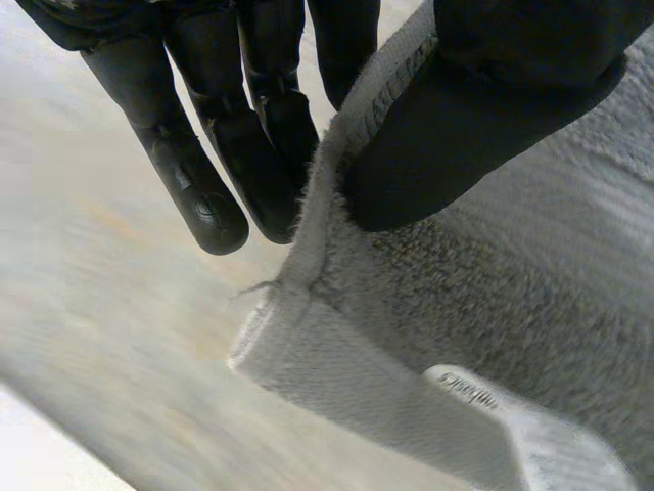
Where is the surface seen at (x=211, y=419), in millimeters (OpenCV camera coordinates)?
(-140, 204, 476)

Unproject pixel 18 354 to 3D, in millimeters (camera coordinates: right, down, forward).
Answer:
(-380, 130, 488)

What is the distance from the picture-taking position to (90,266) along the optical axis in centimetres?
50.2

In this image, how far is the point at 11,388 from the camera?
0.480 metres

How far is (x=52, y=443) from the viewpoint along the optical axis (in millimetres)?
464

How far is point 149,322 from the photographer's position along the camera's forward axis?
0.490m

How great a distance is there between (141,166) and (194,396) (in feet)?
0.981

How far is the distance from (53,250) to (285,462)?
39.2 centimetres

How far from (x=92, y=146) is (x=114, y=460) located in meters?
0.392

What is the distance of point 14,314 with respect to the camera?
495 millimetres

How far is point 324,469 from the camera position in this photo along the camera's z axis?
47.2 cm

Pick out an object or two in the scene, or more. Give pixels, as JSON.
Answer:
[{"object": "small label", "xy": [465, 387]}]

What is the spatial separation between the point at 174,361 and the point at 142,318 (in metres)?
0.066

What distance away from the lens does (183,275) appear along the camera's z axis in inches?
19.52

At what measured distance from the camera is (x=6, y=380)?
482 millimetres
